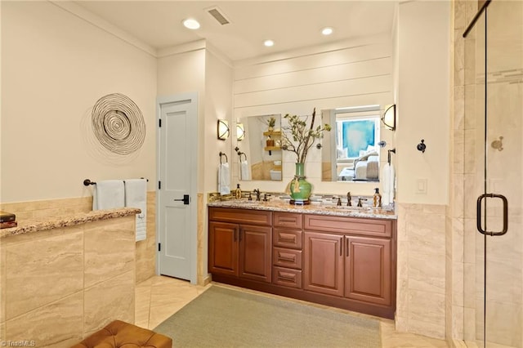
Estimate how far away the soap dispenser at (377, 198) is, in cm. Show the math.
Endpoints: (377, 187), (377, 207)
Real span: about 21.2 cm
Span in the image = 207 - 187 = 20 px
Focal length: about 260 px
Depth = focal length * real span / span in the image = 260 * 21.2 / 20 = 275.6 cm
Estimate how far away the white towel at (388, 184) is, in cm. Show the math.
Endpoints: (387, 163), (387, 205)
Real span: about 41.0 cm
Span in the image = 205 - 163 = 42 px
Depth = focal length * real span / span in the image = 260 * 41.0 / 42 = 253.8 cm
